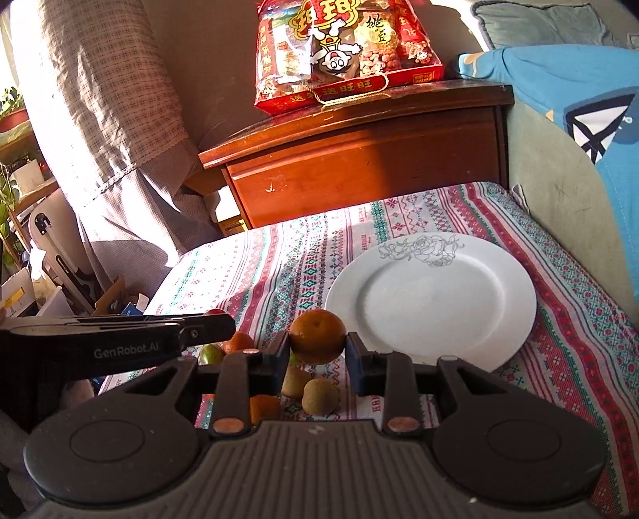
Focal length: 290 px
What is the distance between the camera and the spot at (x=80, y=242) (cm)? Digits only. 66
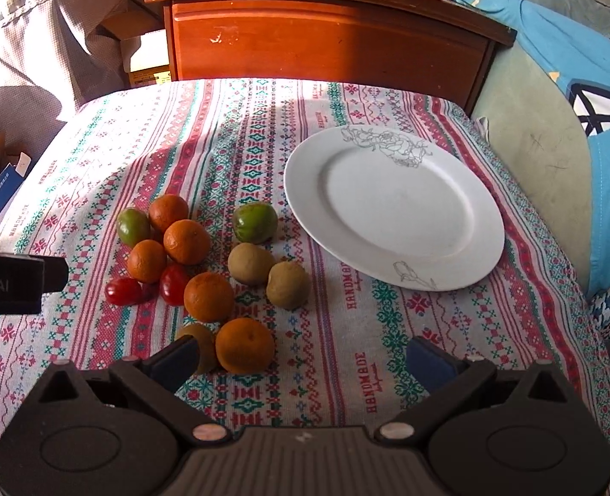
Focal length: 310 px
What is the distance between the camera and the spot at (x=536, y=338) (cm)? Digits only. 20
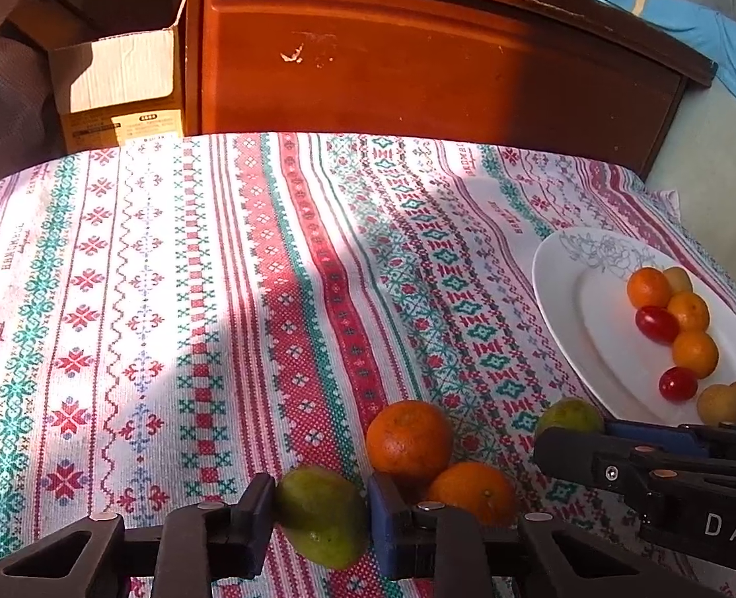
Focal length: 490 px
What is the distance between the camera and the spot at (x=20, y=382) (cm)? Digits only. 17
